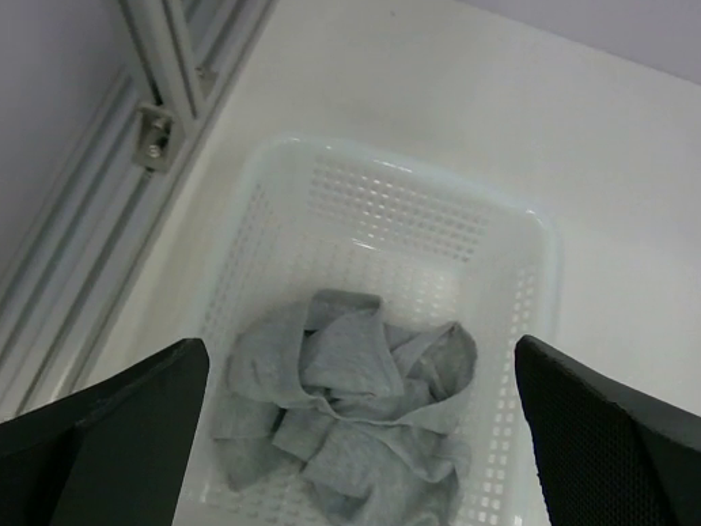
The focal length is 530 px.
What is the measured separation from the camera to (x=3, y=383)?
1.380 ft

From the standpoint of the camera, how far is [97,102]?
527 mm

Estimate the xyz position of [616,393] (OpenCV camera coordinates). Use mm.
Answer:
(51, 25, 99)

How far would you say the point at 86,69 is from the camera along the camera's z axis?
0.49 m

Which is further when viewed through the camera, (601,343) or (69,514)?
(601,343)

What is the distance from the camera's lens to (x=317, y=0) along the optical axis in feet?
2.06

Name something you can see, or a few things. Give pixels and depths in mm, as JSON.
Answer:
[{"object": "holey white plastic basket", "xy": [387, 193], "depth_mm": 464}]

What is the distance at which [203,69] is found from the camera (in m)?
0.52

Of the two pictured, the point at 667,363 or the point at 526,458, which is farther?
the point at 667,363

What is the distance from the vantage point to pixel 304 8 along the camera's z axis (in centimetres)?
62.2

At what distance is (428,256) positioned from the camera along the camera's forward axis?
51.1cm

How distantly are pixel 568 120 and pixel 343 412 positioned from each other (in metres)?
0.43

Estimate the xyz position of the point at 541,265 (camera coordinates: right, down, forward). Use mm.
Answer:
(154, 2, 426)

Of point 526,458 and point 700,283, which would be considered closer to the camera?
point 526,458

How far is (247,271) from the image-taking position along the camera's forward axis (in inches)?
17.69

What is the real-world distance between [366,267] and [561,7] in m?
0.40

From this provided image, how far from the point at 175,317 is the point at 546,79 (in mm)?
495

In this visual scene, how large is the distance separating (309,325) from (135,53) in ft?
0.81
